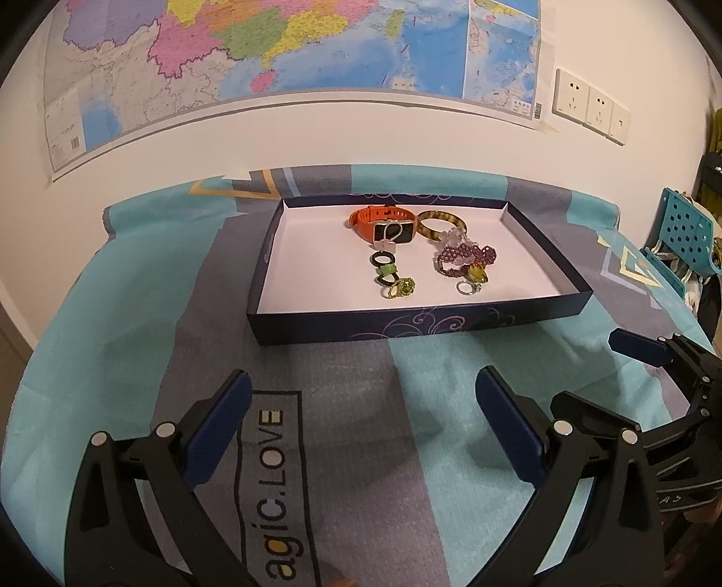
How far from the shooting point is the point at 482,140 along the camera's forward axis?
0.358m

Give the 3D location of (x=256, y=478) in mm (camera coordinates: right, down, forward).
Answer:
(-58, 102, 118)

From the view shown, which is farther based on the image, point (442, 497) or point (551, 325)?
point (551, 325)

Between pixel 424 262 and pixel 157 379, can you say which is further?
pixel 424 262

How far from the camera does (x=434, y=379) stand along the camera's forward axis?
17.4 centimetres

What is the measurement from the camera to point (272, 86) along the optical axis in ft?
0.917

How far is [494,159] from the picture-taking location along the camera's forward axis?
1.240ft

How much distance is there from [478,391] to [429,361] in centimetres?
7.9

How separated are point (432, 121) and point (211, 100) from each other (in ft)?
1.036

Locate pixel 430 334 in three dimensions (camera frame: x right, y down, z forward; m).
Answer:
(0.050, 0.032, 0.201)

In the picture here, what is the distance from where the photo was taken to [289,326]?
6.97 inches

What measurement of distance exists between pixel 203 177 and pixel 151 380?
31.7 centimetres

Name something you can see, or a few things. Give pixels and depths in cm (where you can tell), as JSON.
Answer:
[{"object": "silver ring", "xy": [465, 287]}, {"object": "orange-strapped watch", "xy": [381, 224], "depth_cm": 26.8}, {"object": "teal perforated chair", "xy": [682, 230]}, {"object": "wall map", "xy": [271, 59]}, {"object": "purple bead bracelet", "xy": [467, 258]}, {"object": "dark blue shallow tray", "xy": [424, 326], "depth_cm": 19.2}]

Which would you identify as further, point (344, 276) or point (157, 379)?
point (344, 276)

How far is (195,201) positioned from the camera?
0.342 meters

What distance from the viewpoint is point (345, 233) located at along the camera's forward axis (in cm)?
29.8

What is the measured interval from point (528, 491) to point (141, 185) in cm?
58.9

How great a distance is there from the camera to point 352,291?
231 mm
